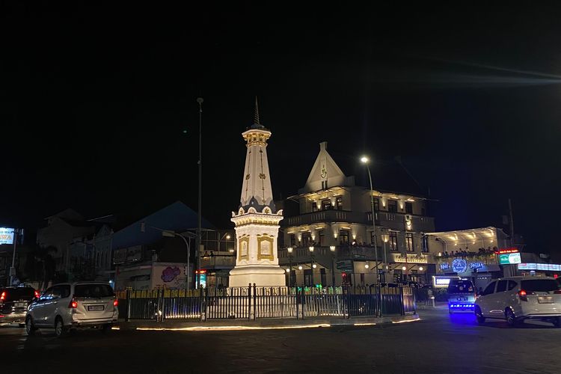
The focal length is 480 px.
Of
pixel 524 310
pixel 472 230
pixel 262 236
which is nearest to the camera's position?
pixel 524 310

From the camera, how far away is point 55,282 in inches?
2357

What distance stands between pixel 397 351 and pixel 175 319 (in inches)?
426

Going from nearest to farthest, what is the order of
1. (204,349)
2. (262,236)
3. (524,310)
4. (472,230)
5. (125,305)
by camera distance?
1. (204,349)
2. (524,310)
3. (125,305)
4. (262,236)
5. (472,230)

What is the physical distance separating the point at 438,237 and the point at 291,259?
1801cm

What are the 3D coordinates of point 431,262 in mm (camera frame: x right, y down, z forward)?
(16585, 8231, 52219)

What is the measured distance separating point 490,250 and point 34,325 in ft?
138

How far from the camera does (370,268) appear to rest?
48.2m

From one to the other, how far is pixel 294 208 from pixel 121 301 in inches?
1452

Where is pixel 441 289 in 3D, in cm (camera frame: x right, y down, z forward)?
(1538, 981, 4550)

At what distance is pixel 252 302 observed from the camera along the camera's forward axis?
1945 cm

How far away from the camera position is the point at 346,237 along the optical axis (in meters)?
48.3

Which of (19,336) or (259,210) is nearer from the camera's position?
(19,336)

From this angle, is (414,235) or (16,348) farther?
(414,235)

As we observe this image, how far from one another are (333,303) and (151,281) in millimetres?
29185

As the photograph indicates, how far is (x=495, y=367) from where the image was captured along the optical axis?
8523mm

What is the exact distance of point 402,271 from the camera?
166 feet

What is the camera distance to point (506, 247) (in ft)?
164

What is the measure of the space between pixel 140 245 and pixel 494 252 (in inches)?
1364

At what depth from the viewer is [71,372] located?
8.62m

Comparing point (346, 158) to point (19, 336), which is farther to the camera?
point (346, 158)

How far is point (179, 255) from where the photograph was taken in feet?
159

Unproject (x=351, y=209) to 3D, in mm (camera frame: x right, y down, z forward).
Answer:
(7188, 2244, 48500)
